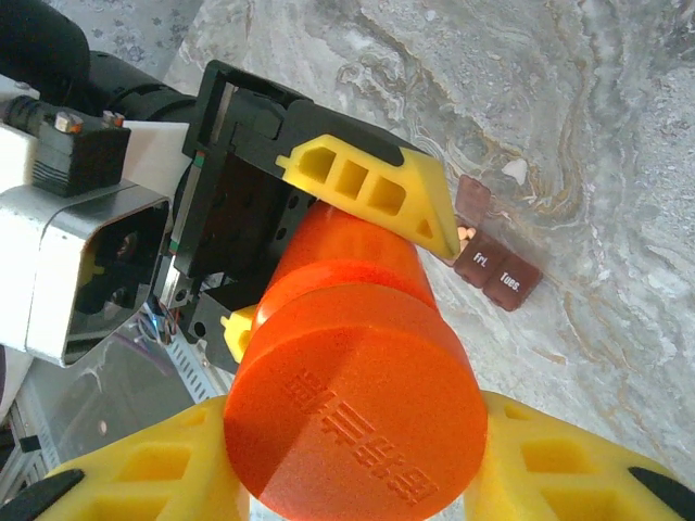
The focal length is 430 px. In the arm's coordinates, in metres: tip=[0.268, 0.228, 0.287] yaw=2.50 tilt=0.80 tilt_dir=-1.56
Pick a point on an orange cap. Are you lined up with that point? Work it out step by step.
Orange cap: pixel (355, 417)
Going straight down, the gripper lands at: (353, 421)
Gap right in the image ≈ 0.009 m
Gap up in the image ≈ 0.004 m
Image right, in the arm's axes = (cos(yaw), sin(yaw)) = (cos(2.50), sin(2.50)) = (-0.801, 0.598)
Image up, in the arm's axes = (-sin(yaw), cos(yaw)) = (-0.598, -0.801)
Move = gap right × image right + gap up × image up = 0.009 × (-0.801, 0.598) + 0.004 × (-0.598, -0.801) = (-0.010, 0.002) m
Target = tip + move = (0.268, 0.228) + (-0.010, 0.002) = (0.258, 0.230) m
Distance to move = √((-0.010)² + 0.002²) = 0.010 m
Lined up (within 0.02 m)? 0.010 < 0.02, so yes
